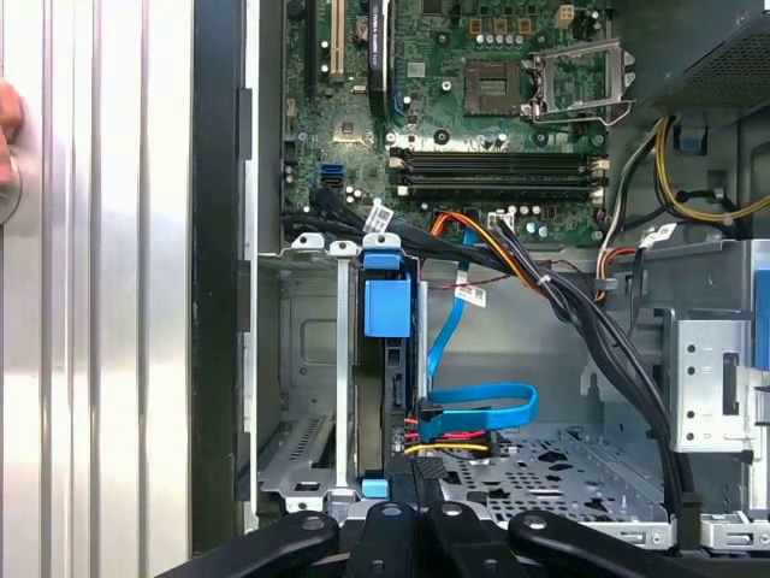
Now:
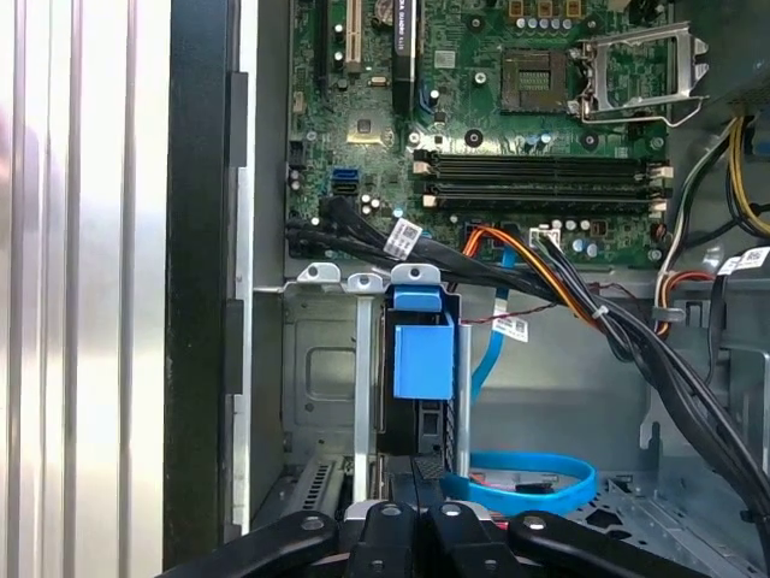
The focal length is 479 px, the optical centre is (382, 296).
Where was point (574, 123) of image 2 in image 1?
[527, 123]
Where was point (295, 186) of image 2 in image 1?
[289, 179]
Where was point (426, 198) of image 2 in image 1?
[400, 188]
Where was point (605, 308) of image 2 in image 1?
[548, 277]
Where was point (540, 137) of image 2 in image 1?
[498, 136]
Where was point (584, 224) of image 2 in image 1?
[535, 209]
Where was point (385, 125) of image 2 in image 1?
[365, 127]
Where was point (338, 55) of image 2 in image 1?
[324, 68]
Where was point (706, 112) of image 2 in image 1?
[638, 113]
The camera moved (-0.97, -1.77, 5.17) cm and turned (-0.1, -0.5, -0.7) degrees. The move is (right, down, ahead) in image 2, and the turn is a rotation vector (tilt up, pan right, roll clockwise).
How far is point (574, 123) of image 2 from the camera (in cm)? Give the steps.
Match in image 1: (527, 123)
Lens distortion: small
With the camera's turn undone = (527, 123) rotated by (0.1, 0.5, 0.7) degrees = (534, 123)
Parallax in x = 534 - 574 = -40 px
Pixels from centre = 534 - 382 = 152 px
Depth = (focal length * move right - pixels from centre * move ahead) / parallax = (479 * (-0.97) - 152 * 5.17) / (-40) = (-464.63 - 785.84) / (-40) = -1250.47 / (-40) = 31.3 cm
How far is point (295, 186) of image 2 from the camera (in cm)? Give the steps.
Match in image 1: (289, 179)
Lens distortion: small
With the camera's turn undone = (289, 179) rotated by (0.1, 0.5, 0.7) degrees = (295, 177)
Parallax in y = 177 - 186 = -9 px, too small to triangulate
Depth ≈ 30.0 cm
